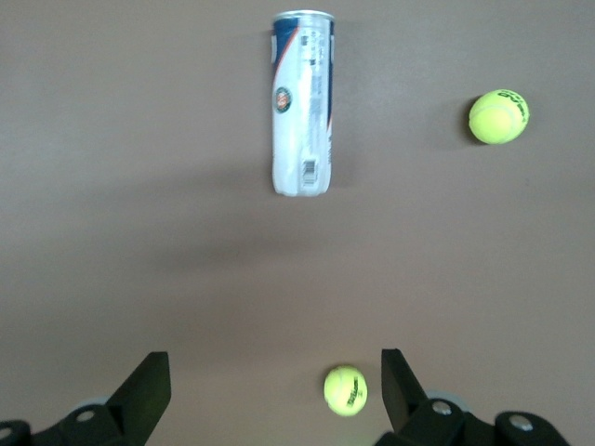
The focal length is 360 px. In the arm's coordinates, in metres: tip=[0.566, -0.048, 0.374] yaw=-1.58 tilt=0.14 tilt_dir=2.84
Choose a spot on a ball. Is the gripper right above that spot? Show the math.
Ball: at (498, 115)
Where the gripper would land: (299, 203)
Gap right in the image: about 0.243 m
Gap up in the image: about 0.117 m
Image right, in the arm's axes = (cos(yaw), sin(yaw)) = (cos(-1.58), sin(-1.58)) = (-0.009, -1.000)
Image up, in the arm's axes = (-sin(yaw), cos(yaw)) = (1.000, -0.009)
Move = gap right * image right + gap up * image up = 0.243 * (-0.009, -1.000) + 0.117 * (1.000, -0.009) = (0.115, -0.244) m
Goal = tip + move = (0.566, -0.048) + (0.115, -0.244) = (0.681, -0.292) m
Distance to move = sqrt(0.115^2 + (-0.244)^2) = 0.270 m
Lined up (within 0.02 m)? 0.270 >= 0.02, so no
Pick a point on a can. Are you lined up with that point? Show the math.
Can: at (302, 58)
Where the gripper would land: (299, 203)
Gap right in the image: about 0.007 m
Gap up in the image: about 0.182 m
Image right, in the arm's axes = (cos(yaw), sin(yaw)) = (cos(-1.58), sin(-1.58)) = (-0.009, -1.000)
Image up, in the arm's axes = (-sin(yaw), cos(yaw)) = (1.000, -0.009)
Move = gap right * image right + gap up * image up = 0.007 * (-0.009, -1.000) + 0.182 * (1.000, -0.009) = (0.182, -0.009) m
Goal = tip + move = (0.566, -0.048) + (0.182, -0.009) = (0.748, -0.057) m
Distance to move = sqrt(0.182^2 + (-0.009)^2) = 0.182 m
Lined up (within 0.02 m)? 0.182 >= 0.02, so no
